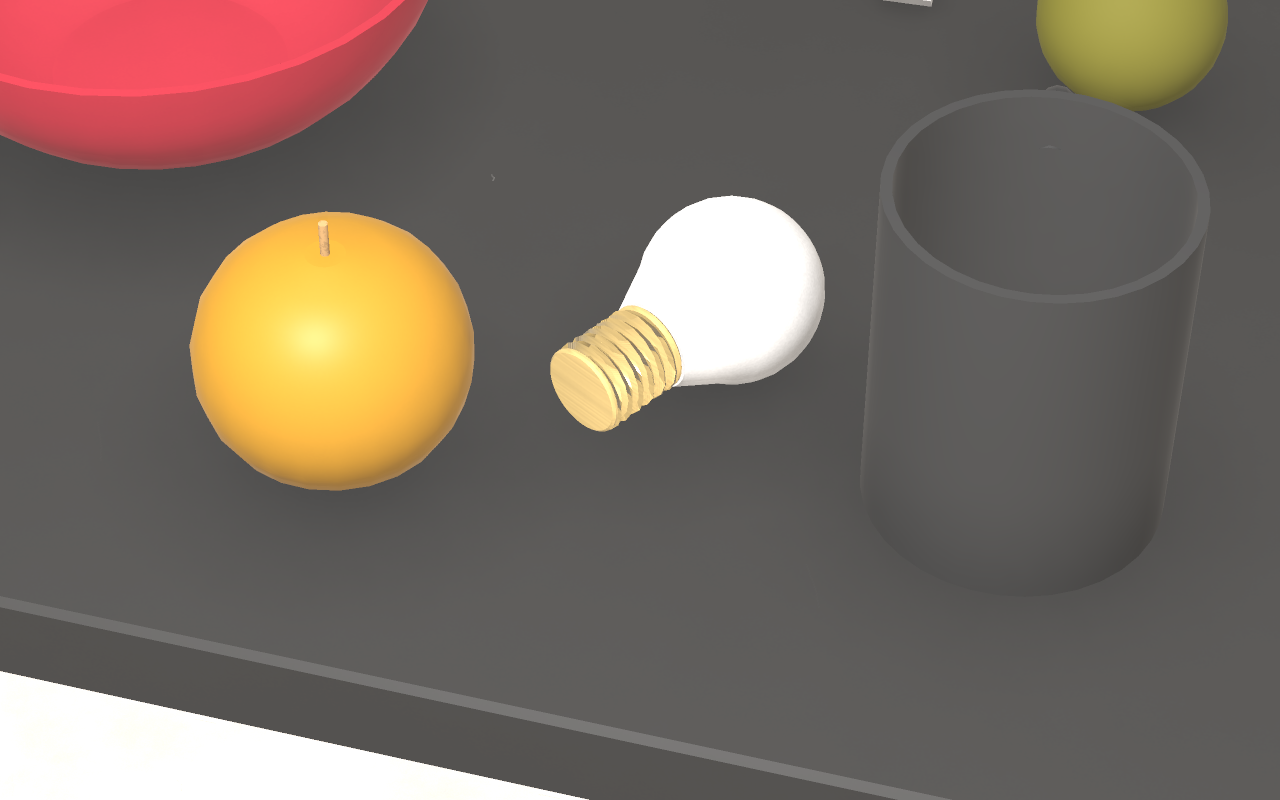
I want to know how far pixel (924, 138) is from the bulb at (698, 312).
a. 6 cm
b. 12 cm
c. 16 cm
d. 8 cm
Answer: d
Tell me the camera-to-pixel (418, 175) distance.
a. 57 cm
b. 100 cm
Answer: b
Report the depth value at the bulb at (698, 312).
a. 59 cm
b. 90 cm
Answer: b
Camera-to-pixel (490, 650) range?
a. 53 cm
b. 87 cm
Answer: b
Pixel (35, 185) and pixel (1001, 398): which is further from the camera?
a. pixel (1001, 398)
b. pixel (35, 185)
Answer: b
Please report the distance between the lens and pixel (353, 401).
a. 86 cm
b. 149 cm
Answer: a
